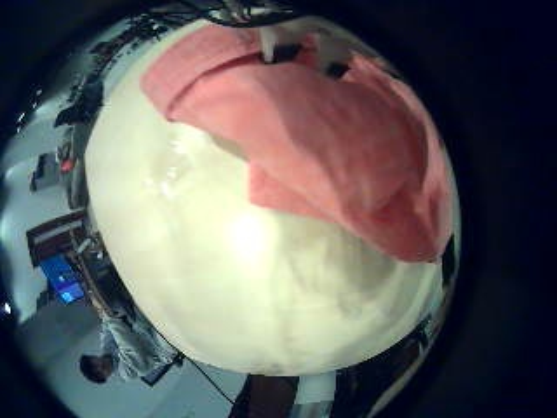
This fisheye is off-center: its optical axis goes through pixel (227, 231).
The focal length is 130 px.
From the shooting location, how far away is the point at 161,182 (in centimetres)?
12.5

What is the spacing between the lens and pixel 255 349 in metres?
0.159

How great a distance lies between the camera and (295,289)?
10.6 cm

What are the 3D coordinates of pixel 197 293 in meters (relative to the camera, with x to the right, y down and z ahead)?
(-0.039, 0.081, 0.158)

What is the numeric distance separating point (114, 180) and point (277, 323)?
1.047 ft

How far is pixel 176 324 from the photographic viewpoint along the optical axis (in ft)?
0.742

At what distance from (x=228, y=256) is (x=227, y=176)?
71 mm

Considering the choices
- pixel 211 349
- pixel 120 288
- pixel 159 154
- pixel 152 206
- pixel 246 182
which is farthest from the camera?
pixel 120 288

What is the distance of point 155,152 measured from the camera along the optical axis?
11.7cm

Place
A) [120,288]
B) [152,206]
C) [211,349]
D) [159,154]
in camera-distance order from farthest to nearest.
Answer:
[120,288]
[211,349]
[152,206]
[159,154]

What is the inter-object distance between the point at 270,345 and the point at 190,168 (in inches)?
9.59

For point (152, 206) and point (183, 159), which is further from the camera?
point (152, 206)

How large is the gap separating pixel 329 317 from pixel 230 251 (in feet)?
0.429

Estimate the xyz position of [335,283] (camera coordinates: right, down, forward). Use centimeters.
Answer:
(9.4, 4.5, 8.9)

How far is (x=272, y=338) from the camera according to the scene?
137 mm

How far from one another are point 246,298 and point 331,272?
87mm

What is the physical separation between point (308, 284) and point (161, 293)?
0.735 ft

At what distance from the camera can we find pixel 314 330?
0.110 m

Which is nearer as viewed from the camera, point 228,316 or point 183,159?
point 183,159

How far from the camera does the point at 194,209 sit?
0.392 ft

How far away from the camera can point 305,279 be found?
99mm

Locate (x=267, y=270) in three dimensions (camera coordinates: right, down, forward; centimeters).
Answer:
(3.5, 3.5, 11.0)

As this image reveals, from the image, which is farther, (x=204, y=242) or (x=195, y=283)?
(x=195, y=283)
